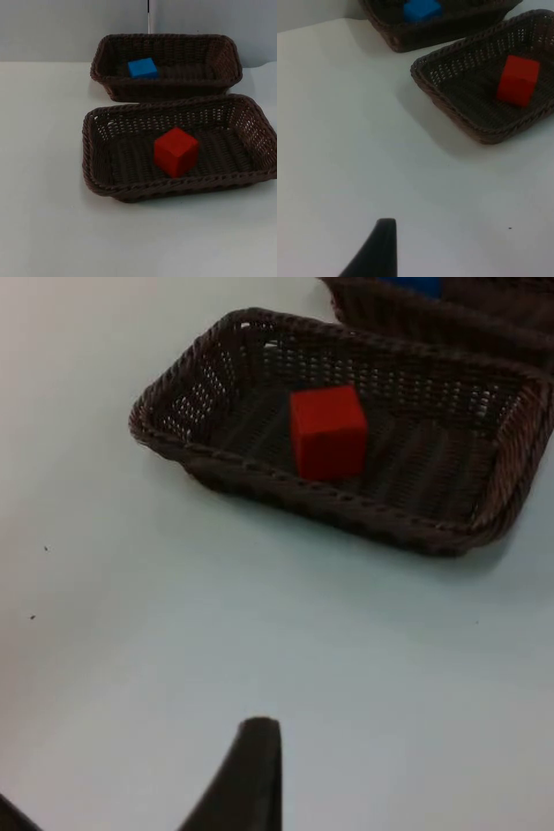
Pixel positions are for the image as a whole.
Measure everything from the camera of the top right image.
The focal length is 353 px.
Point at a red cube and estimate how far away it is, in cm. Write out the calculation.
Position in the image: (517, 81)
Endpoints: (511, 103), (525, 58)
Span in the image = √((525 - 511)² + (103 - 58)²) = 47 px
Actual span ≈ 6.8 cm
Depth = focal length × actual span / span in the image = 353 × 6.8 / 47 = 51.1 cm
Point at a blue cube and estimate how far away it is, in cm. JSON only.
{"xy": [421, 8], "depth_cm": 63.2}
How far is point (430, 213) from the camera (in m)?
0.44
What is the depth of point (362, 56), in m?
0.66
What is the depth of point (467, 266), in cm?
39.9
